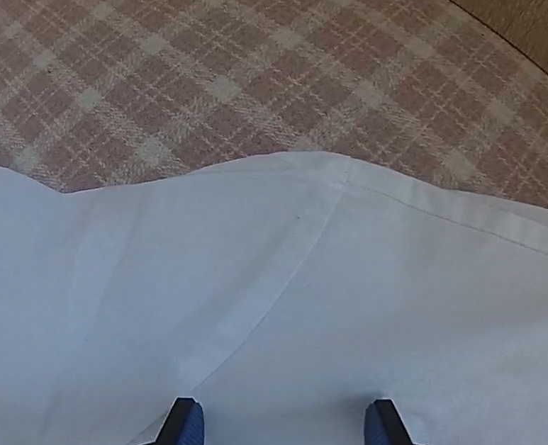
* **the spot at <271, 240> to the spot at <361, 427> dist (m):** 0.066
* **the spot at <464, 44> to the spot at <10, 186> dist (m):** 0.210
* **the spot at <500, 343> to the spot at <230, 368> dist (m):** 0.088
* **the spot at <361, 427> vs the spot at <304, 164> closest:** spot at <361, 427>
* **camera-to-spot at <271, 240> distance (m):** 0.140
